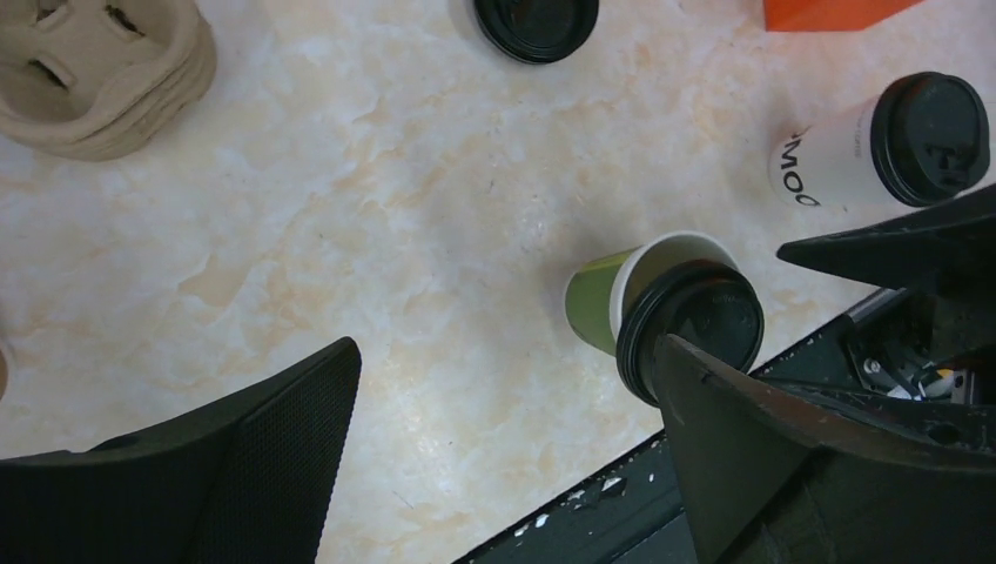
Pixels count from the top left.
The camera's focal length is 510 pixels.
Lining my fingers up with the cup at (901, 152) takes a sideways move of 26 cm to the right.
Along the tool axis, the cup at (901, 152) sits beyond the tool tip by 20 cm.
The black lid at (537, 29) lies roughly 29 cm from the fingertips.
